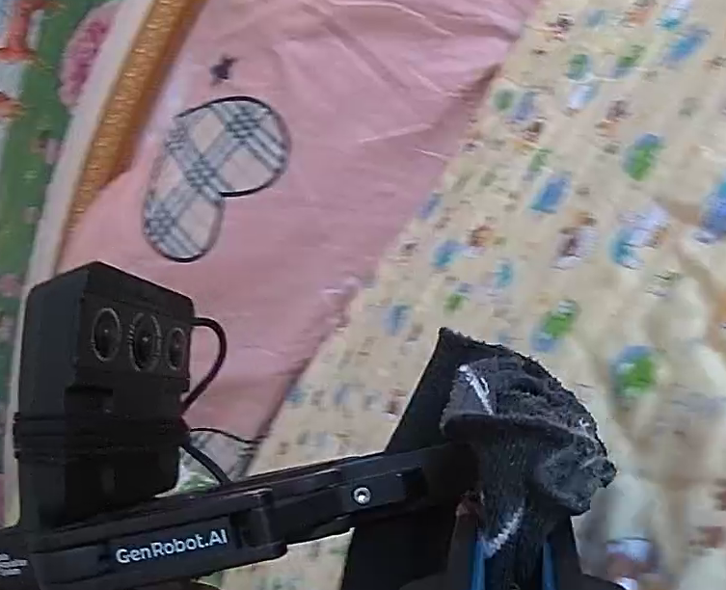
1. Report the depth value at the point at (220, 172).
654 mm
2. Depth of the point at (603, 256) from the viewer?
237 mm
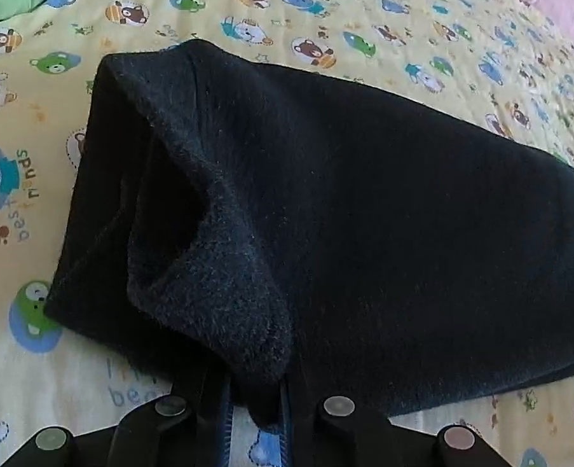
3. Report the depth value at the point at (246, 46).
234 mm
4. Depth of the point at (170, 108) from the viewer?
116 mm
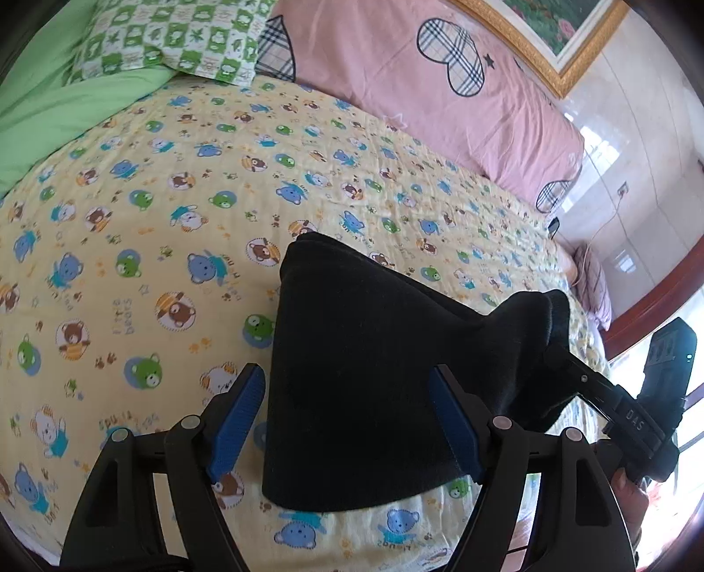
5. Report the depth value at the point at (372, 198).
364 mm
6. Depth of the point at (408, 270) from the viewer?
318 mm
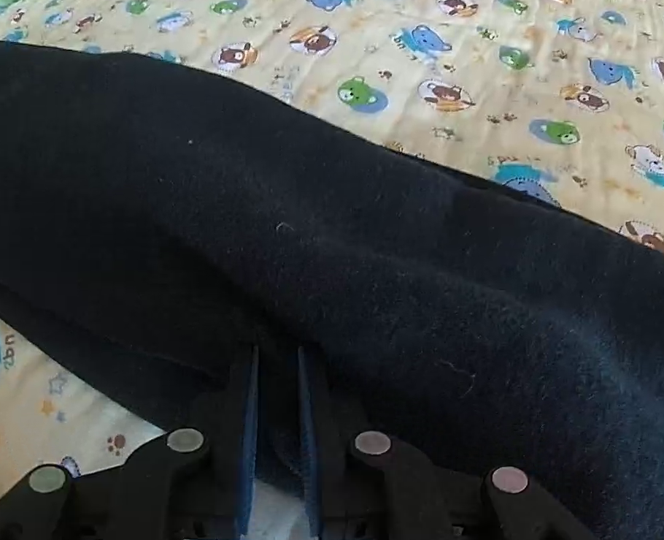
7. Report the depth value at the point at (452, 42).
255 mm
8. Depth of the point at (200, 326) from the viewer?
124 mm
